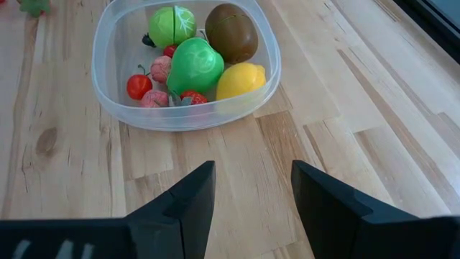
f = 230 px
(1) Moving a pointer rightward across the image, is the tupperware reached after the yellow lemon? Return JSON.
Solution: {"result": "no"}
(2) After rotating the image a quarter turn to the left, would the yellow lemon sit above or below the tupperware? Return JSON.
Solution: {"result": "above"}
